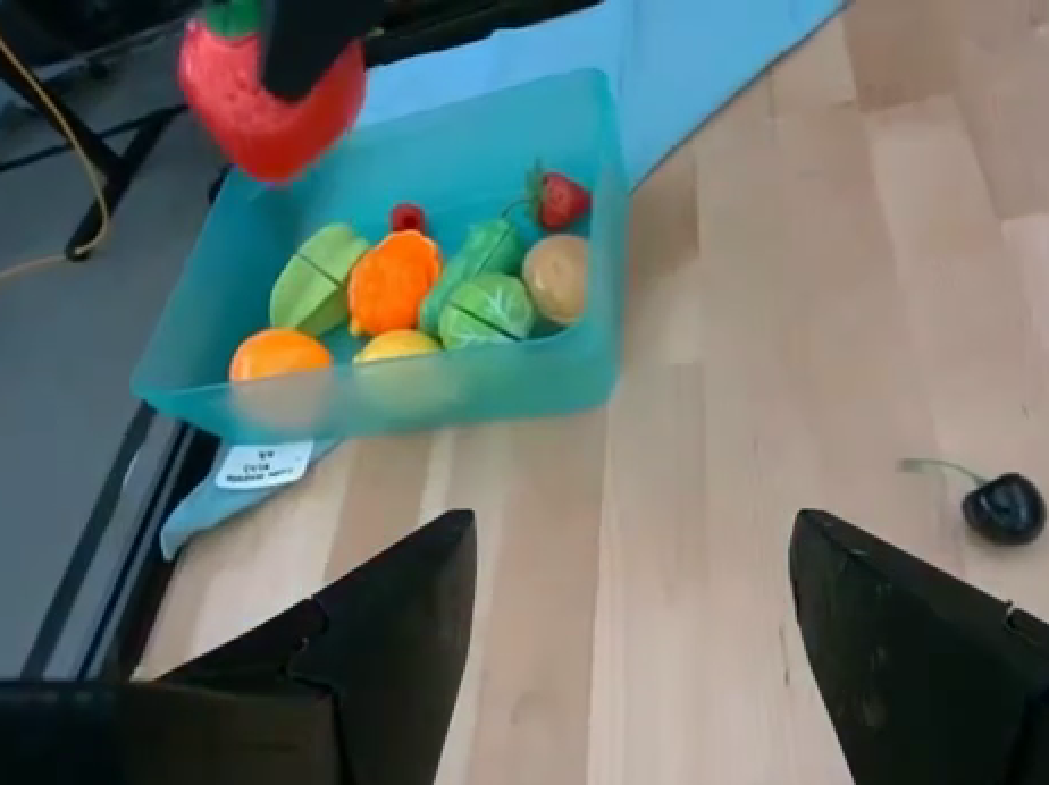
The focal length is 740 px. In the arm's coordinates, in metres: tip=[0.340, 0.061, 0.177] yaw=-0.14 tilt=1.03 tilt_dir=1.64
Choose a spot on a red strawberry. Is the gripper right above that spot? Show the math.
Red strawberry: pixel (561, 200)
Going straight down, the gripper lands at: (781, 779)
Gap right in the image ≈ -0.066 m
Gap up in the image ≈ 0.286 m
Image right, in the arm's axes = (cos(yaw), sin(yaw)) = (cos(-0.14), sin(-0.14)) = (0.990, -0.140)
Image up, in the arm's axes = (-sin(yaw), cos(yaw)) = (0.140, 0.990)
Move = gap right × image right + gap up × image up = -0.066 × (0.990, -0.140) + 0.286 × (0.140, 0.990) = (-0.025, 0.292) m
Target = tip + move = (0.340, 0.061) + (-0.025, 0.292) = (0.315, 0.353) m
Distance to move = √((-0.025)² + 0.292²) = 0.293 m
Lined up (within 0.02 m)? 0.293 ≥ 0.02, so no
